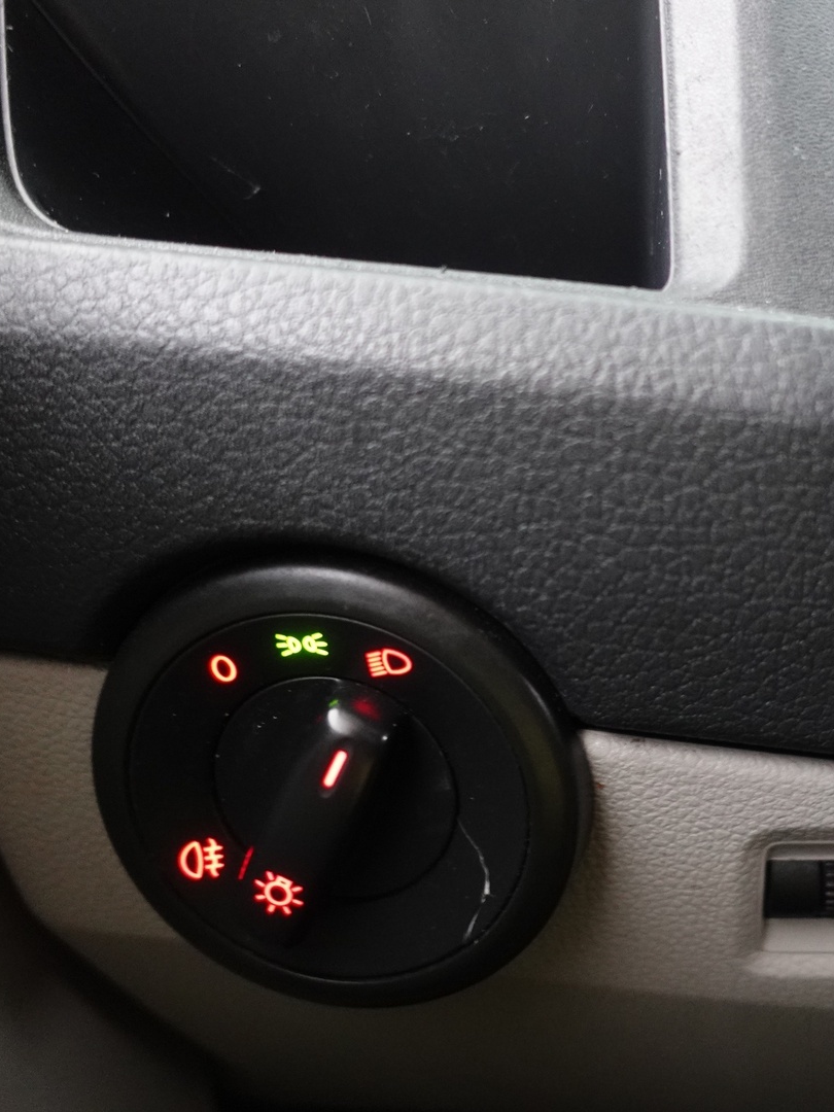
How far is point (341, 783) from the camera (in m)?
0.161
